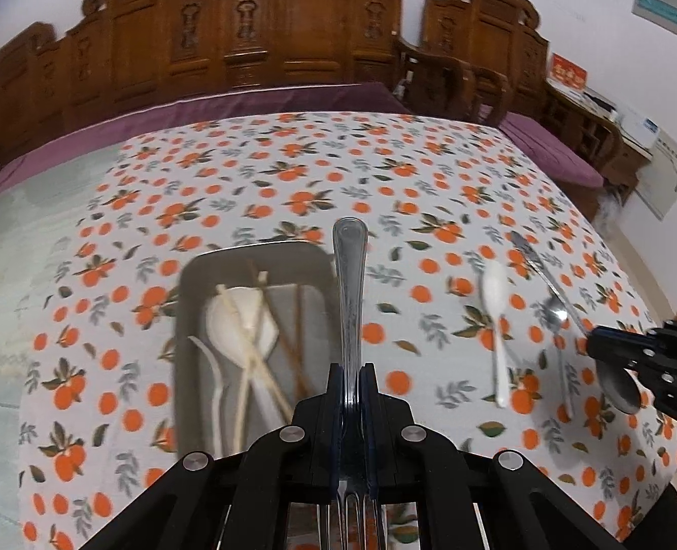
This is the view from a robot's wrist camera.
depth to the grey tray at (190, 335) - 0.220 m
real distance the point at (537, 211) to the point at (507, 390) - 0.338 m
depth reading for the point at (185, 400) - 0.179 m
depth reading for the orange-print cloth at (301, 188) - 0.393 m
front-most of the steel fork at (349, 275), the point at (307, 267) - the steel fork at (349, 275)
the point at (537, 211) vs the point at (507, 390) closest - the point at (507, 390)
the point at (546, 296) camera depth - 0.312 m
